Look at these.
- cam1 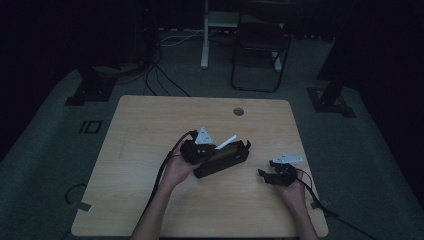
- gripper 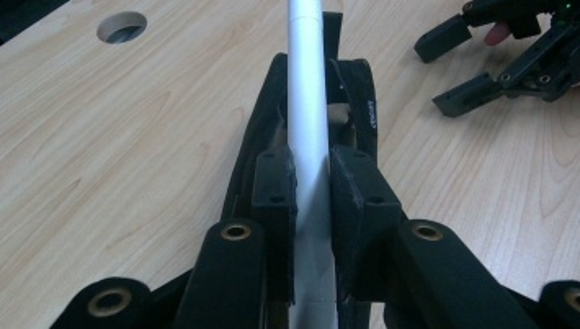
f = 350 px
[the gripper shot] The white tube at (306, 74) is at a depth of 0.119 m.
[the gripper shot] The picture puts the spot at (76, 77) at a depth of 0.305 m.
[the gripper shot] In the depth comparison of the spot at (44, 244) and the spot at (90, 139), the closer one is the spot at (44, 244).
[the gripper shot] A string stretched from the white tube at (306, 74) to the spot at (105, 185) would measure 0.192 m.
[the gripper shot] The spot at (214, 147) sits 0.262 m from the camera.
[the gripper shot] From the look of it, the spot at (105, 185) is 0.246 m from the camera.
